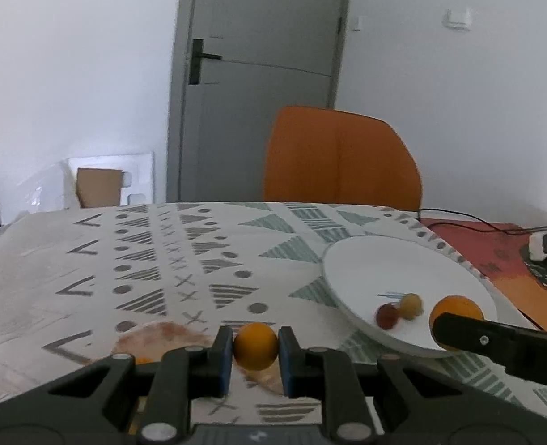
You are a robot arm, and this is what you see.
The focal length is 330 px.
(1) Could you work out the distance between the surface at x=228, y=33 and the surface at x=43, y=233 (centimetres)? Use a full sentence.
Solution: The surface at x=43, y=233 lies at a distance from the surface at x=228, y=33 of about 144.7 centimetres.
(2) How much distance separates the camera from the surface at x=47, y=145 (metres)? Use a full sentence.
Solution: The distance from the camera to the surface at x=47, y=145 is 1.379 metres.
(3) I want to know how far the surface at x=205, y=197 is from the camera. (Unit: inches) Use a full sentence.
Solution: Relative to the camera, the surface at x=205, y=197 sits at a depth of 70.1 inches.
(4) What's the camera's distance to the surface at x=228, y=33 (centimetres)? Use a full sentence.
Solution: The distance from the camera to the surface at x=228, y=33 is 146.4 centimetres.
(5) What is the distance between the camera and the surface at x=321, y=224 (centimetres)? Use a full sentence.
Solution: The distance from the camera to the surface at x=321, y=224 is 50.9 centimetres.
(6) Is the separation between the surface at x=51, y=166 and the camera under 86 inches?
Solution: yep
